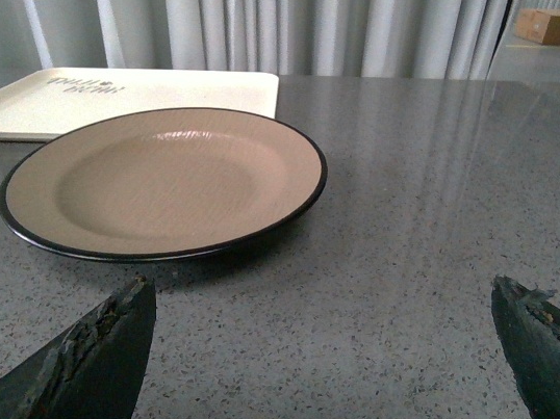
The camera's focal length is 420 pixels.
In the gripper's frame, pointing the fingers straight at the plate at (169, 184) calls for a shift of 9.9 cm left and 9.1 cm down.
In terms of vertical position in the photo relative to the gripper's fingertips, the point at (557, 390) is further down.
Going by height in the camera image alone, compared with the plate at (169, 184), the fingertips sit lower.
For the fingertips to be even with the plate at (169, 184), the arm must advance 21.8 cm.
